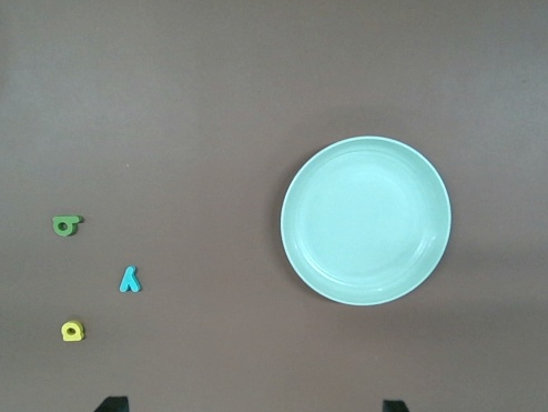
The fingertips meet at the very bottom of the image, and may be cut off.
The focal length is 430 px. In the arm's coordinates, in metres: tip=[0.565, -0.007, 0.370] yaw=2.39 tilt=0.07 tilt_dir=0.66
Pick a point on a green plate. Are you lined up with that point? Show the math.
Green plate: pixel (365, 220)
Spot straight below the gripper: (279, 246)
Gap right in the image ~ 0.104 m
Gap up in the image ~ 0.032 m
Image right, in the arm's axes = (cos(yaw), sin(yaw)) = (cos(2.39), sin(2.39)) = (-0.731, 0.683)
Image up, in the arm's axes = (-sin(yaw), cos(yaw)) = (-0.683, -0.731)
Move = gap right * image right + gap up * image up = 0.104 * (-0.731, 0.683) + 0.032 * (-0.683, -0.731) = (-0.098, 0.048) m
New position = tip + move = (0.565, -0.007) + (-0.098, 0.048) = (0.467, 0.041) m
Length of the move = sqrt((-0.098)**2 + 0.048**2) = 0.109 m
Lined up (within 0.02 m)? 0.109 >= 0.02, so no
